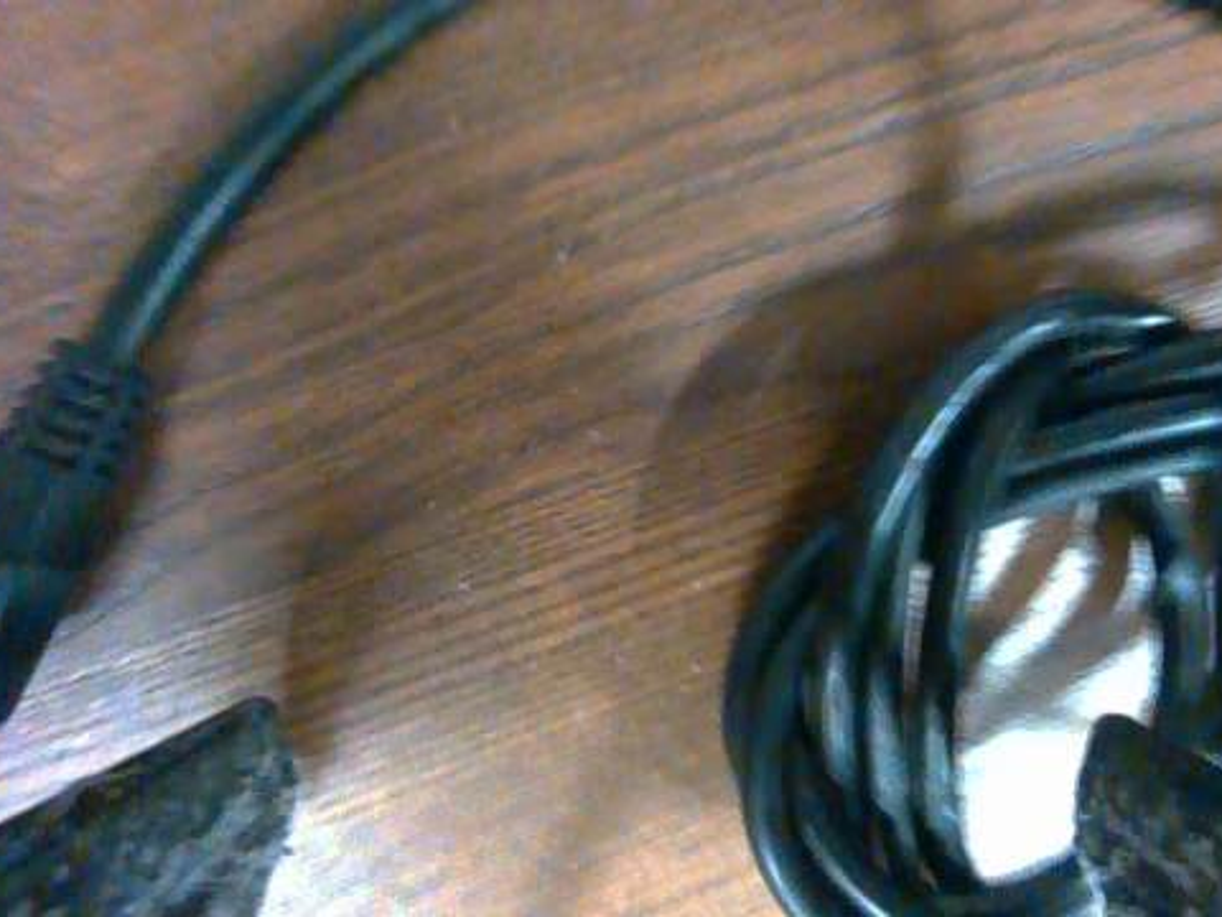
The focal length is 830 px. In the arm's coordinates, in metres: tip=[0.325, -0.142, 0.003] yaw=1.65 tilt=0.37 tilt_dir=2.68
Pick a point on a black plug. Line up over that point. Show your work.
Black plug: at (24, 523)
Spot straight below the gripper: (670, 692)
Offset right in the picture: about -0.069 m
Offset up in the picture: about 0.028 m
Picture right, in the arm's axes = (cos(yaw), sin(yaw)) = (cos(1.65), sin(1.65)) = (-0.079, 0.997)
Picture up, in the arm's axes = (-sin(yaw), cos(yaw)) = (-0.997, -0.079)
Move = offset right * picture right + offset up * picture up = -0.069 * (-0.079, 0.997) + 0.028 * (-0.997, -0.079) = (-0.022, -0.071) m
Target = tip + move = (0.325, -0.142) + (-0.022, -0.071) = (0.303, -0.213) m
Length of the move = sqrt((-0.022)^2 + (-0.071)^2) = 0.074 m
Lined up to begin with (within 0.02 m)? 0.074 >= 0.02, so no
